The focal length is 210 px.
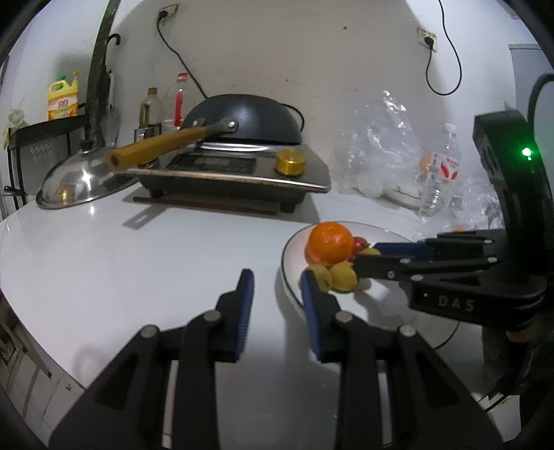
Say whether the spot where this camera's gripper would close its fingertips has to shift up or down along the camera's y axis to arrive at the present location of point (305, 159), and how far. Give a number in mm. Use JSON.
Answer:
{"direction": "up", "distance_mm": 117}

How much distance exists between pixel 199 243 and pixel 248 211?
107 millimetres

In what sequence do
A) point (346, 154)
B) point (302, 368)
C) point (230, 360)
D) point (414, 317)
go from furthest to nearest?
1. point (346, 154)
2. point (414, 317)
3. point (302, 368)
4. point (230, 360)

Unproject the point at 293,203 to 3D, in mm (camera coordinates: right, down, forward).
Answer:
(27, -31, 318)

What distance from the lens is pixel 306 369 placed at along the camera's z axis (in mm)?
112

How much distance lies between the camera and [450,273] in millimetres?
82

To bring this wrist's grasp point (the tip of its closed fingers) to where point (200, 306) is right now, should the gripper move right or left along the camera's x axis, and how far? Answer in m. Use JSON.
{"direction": "left", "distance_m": 0.058}

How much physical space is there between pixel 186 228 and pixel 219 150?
13.5 cm

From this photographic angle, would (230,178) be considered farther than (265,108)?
No

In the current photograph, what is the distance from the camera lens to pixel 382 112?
359 millimetres

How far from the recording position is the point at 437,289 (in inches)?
2.92

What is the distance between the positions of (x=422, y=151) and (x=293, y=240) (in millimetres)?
393

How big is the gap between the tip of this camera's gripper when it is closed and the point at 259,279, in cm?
6.2

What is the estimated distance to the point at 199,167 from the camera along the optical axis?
0.268 metres

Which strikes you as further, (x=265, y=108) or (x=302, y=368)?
(x=265, y=108)

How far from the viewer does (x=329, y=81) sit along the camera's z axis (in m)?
0.553

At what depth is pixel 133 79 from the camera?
1.802 ft

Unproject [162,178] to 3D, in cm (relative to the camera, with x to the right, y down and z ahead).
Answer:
(-16.7, -6.7, 27.8)

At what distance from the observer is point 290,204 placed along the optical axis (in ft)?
1.050

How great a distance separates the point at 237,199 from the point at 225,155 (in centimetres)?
7.1

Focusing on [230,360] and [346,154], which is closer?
[230,360]

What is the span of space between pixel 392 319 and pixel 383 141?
36.4cm

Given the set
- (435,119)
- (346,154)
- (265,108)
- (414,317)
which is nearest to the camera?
(414,317)

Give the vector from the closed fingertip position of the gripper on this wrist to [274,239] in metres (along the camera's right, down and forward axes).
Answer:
(-0.001, -0.016, 0.124)

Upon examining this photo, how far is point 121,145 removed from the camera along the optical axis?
674 mm

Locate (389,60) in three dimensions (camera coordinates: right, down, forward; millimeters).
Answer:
(388, -555, 483)

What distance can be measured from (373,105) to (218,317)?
1.593 feet
